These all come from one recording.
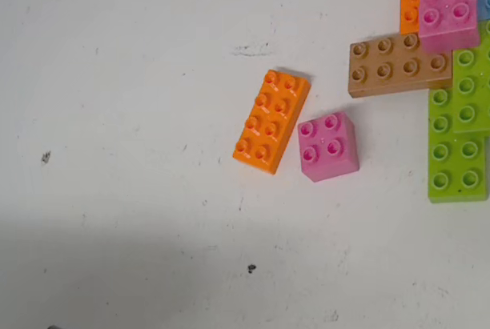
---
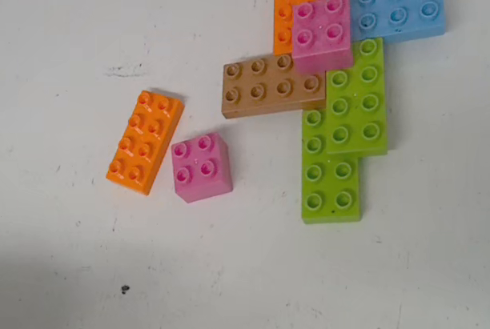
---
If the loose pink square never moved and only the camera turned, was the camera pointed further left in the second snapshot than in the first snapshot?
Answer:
no
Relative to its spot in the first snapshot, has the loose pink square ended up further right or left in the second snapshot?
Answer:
left
